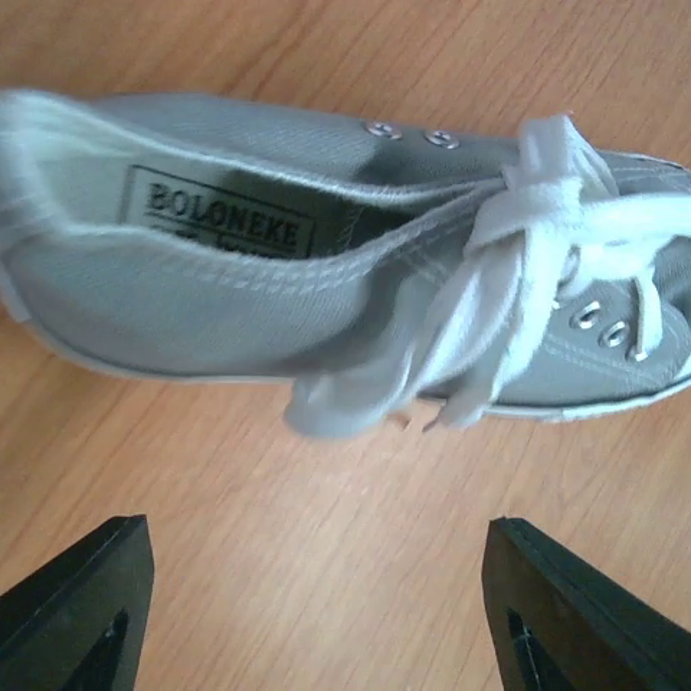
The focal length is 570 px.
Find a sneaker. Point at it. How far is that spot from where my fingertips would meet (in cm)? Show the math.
Where the fingertips would meet: at (318, 551), depth ≈ 9.5 cm
Sneaker: at (277, 274), depth ≈ 10.0 cm
Ahead = object depth − fingertip depth = 10.0 − 9.5 = 0.5 cm
Right of the fingertips ≈ -0.7 cm
Down from the fingertips ≈ -4.7 cm
Total distance = √(ahead² + right² + down²) = √(0.5² + (-0.7)² + (-4.7)²) = 4.8 cm
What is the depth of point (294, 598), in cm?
17.4
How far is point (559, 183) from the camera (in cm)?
10.5
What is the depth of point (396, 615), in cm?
19.0
